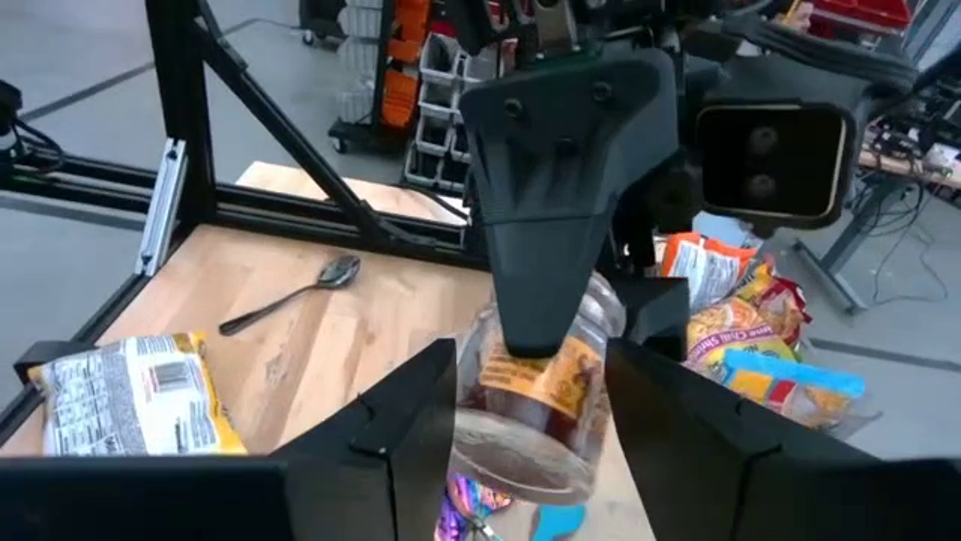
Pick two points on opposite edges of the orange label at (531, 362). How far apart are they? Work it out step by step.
Real span ≈ 2.3 cm
Opposite edges: (491, 347), (590, 384)
Span in pixels = √((590 − 491)² + (384 − 347)²) = 106 px
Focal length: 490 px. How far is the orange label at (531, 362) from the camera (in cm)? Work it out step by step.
Depth = focal length × real span ÷ span in pixels = 490 × 2.3 ÷ 106 = 10.6 cm
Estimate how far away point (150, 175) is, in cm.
61.2
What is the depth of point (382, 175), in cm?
243.5
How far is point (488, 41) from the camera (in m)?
0.149
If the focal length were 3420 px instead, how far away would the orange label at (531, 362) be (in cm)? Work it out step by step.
Depth = focal length × real span ÷ span in pixels = 3420 × 2.3 ÷ 106 = 74.2 cm
